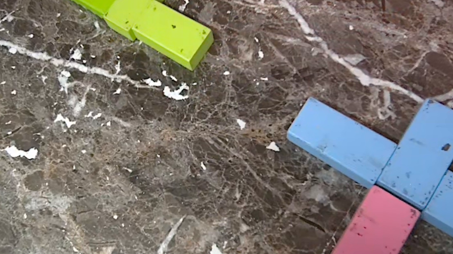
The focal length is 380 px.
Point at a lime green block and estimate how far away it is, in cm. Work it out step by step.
Pixel: (166, 30)
Edges: (162, 53), (184, 16)
Span in the image = √((184 - 162)² + (53 - 16)²) = 43 px
Physical span ≈ 3.3 cm
Depth = focal length × physical span / span in the image = 380 × 3.3 / 43 = 29.2 cm
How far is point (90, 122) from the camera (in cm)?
31.1
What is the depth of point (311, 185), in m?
0.254
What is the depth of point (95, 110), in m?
0.313
